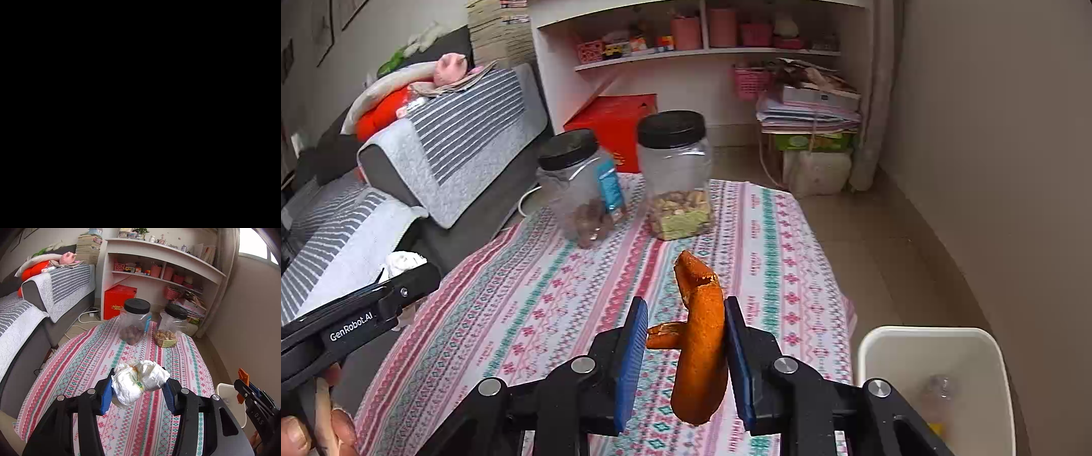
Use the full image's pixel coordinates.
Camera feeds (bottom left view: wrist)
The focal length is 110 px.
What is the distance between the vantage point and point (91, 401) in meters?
0.063

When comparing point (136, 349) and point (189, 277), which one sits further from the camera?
point (189, 277)

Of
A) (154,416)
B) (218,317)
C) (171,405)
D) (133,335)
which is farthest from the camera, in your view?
(218,317)

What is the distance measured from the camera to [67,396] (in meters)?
0.225

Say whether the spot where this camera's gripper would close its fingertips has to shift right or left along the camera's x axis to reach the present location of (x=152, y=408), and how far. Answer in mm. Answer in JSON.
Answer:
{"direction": "right", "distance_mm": 39}

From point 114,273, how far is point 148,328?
79.5 centimetres

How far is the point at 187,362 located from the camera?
0.398 metres

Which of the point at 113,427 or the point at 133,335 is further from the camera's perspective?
the point at 133,335

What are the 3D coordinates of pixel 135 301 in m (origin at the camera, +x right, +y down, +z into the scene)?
(-0.011, -0.153, 0.365)

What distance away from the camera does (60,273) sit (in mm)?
417

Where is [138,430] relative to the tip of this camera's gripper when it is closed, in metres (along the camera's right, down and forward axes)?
(0.002, 0.181, 0.074)

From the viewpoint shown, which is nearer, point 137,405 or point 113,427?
point 113,427

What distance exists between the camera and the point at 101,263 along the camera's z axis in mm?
867

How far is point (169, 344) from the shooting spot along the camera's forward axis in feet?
1.450

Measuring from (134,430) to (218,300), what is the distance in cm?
106.2

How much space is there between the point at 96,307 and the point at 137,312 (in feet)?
3.137

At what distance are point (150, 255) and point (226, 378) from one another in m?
1.089

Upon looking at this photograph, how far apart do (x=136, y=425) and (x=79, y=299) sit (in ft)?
3.053

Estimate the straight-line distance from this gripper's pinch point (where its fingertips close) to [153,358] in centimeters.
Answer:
27.0

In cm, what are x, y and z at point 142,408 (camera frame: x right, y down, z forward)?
(0.9, 17.2, 25.5)

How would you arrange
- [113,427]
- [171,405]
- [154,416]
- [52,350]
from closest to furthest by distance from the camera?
[171,405] < [113,427] < [154,416] < [52,350]

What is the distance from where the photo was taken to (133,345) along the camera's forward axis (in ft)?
1.407

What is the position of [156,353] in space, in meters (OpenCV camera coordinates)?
(0.072, 0.035, 0.415)

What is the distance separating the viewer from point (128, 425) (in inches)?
8.35

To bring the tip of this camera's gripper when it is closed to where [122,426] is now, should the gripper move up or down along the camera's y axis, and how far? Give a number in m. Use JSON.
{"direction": "down", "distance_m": 0.169}

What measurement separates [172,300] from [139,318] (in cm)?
82.4

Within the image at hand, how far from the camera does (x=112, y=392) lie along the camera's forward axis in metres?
0.089
